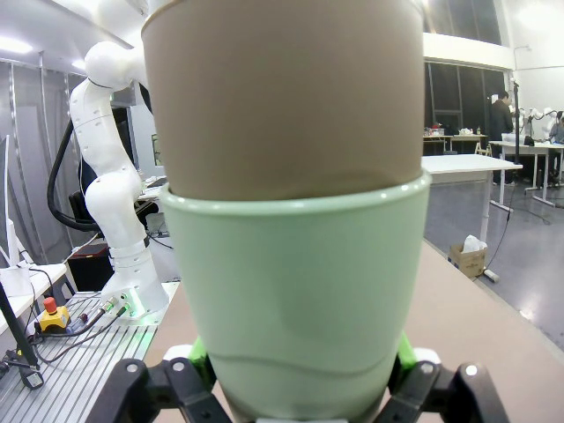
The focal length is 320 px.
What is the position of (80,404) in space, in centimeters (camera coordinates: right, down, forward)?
(-41.4, 38.0, 48.1)

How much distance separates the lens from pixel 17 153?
9.143ft

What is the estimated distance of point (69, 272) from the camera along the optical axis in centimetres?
206.9

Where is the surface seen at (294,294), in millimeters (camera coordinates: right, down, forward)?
(3, 16, 70)

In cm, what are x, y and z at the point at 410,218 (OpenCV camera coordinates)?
(3.1, -0.1, 7.1)

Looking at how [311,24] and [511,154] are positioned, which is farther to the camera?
[511,154]

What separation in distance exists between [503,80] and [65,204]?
30.466 ft

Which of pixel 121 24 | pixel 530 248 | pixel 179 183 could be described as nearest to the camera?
pixel 179 183

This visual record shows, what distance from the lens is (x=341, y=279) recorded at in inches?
2.70

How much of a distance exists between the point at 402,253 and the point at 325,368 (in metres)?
0.04

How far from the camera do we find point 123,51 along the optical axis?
2.028 ft

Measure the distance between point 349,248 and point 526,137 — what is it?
488.9cm

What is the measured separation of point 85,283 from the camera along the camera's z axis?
2095mm

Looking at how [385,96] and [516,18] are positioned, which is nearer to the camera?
[385,96]

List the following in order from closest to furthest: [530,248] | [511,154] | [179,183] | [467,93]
1. [179,183]
2. [530,248]
3. [511,154]
4. [467,93]

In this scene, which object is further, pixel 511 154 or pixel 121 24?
pixel 511 154

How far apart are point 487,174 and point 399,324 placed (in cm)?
220.4

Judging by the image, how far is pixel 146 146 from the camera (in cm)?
556.0

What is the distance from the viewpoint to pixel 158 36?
0.201 ft

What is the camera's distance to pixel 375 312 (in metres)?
0.08

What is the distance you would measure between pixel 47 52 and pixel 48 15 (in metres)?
1.20

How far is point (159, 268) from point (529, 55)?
24.535ft

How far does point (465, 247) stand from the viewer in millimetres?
2199
